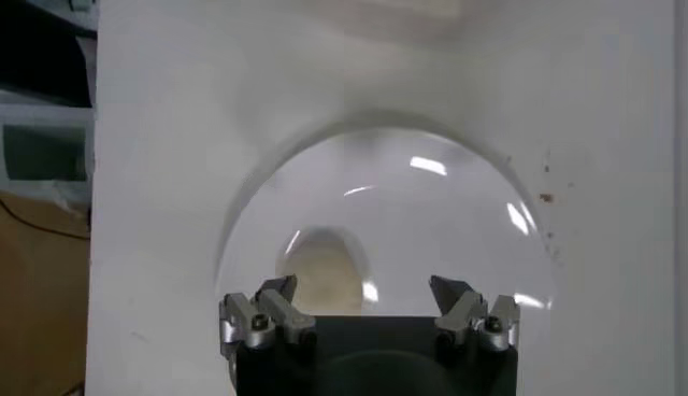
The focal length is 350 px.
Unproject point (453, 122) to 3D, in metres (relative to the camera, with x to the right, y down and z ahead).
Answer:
(0.106, -0.078, 0.354)

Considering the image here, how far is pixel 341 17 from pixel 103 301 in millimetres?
347

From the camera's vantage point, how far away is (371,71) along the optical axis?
0.346 meters

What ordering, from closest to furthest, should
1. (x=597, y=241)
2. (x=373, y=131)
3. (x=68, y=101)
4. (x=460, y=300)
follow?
1. (x=460, y=300)
2. (x=373, y=131)
3. (x=597, y=241)
4. (x=68, y=101)

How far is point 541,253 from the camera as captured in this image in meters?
0.343

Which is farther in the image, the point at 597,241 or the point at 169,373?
the point at 597,241

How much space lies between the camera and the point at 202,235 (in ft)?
1.076

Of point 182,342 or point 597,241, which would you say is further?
point 597,241

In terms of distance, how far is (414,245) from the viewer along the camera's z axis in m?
0.343

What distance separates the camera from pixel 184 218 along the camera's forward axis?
32.7 cm

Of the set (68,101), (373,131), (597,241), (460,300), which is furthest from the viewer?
(68,101)

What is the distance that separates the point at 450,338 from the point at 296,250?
0.203 m

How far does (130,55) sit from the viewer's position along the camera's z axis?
326 millimetres

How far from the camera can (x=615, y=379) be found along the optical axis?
370 mm

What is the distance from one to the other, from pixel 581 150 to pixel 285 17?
0.332 m

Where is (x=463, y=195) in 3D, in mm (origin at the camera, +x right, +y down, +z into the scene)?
(113, -4, 343)

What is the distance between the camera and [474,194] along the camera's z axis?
0.341m

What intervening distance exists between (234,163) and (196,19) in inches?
5.55

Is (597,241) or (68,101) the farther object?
(68,101)

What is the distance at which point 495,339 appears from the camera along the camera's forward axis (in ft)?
0.476

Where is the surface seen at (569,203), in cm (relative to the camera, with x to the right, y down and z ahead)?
(23.2, 0.5, 36.7)

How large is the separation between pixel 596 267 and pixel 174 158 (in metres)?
0.440

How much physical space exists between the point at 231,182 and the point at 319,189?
0.277 ft
